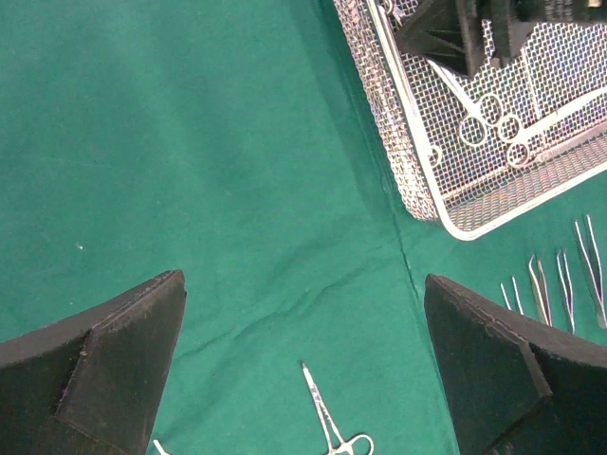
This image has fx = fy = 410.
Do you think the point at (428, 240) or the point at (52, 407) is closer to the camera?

The point at (52, 407).

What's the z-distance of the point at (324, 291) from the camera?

35.9 cm.

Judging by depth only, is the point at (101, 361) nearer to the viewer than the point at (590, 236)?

Yes.

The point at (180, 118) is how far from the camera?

31.1 cm.

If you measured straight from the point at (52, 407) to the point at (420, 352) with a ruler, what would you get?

36.9 cm.

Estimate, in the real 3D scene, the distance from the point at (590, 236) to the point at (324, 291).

30.6 cm.

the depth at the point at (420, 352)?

39.5 cm.

